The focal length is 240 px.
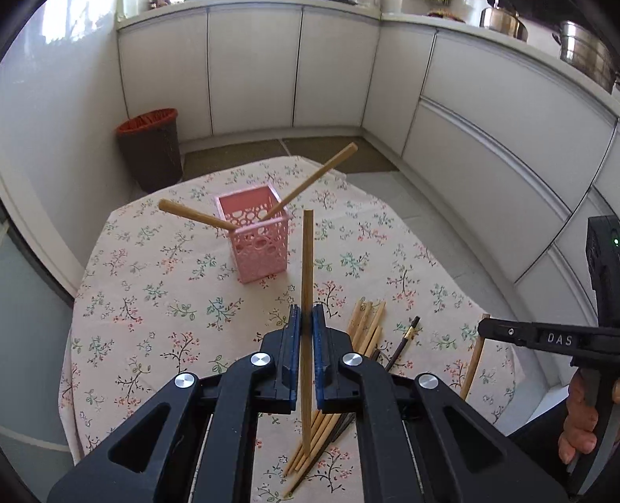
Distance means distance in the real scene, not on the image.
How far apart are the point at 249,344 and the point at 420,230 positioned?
77.6cm

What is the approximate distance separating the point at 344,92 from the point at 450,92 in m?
0.59

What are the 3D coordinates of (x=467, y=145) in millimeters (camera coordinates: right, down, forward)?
(552, -371, 664)

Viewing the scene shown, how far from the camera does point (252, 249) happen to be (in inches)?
11.18

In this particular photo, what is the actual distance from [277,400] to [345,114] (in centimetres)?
138.3

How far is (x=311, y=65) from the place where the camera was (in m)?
0.90

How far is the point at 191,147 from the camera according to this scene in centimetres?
104.1

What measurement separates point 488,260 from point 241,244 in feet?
2.81

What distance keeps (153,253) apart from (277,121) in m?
1.01

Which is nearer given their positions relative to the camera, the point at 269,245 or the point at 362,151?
the point at 269,245

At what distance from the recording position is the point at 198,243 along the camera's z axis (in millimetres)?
365

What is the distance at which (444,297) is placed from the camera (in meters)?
0.34

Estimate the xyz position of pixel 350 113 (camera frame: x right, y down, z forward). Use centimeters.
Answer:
(22.1, -76.3, 117.5)

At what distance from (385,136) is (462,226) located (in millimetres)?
602

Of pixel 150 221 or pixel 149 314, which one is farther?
pixel 150 221

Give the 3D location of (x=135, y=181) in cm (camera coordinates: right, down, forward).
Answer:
(-79.9, -32.3, 87.1)

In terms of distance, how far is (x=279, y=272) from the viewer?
1.134 ft

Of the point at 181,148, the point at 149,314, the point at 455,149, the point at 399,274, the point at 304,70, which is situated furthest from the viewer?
the point at 181,148

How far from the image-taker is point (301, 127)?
1.19 m

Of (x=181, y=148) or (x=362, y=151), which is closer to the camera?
(x=181, y=148)

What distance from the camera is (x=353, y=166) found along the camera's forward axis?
109.4cm

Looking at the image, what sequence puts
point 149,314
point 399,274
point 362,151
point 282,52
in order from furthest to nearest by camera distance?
1. point 362,151
2. point 282,52
3. point 399,274
4. point 149,314

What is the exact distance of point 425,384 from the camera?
0.204 ft
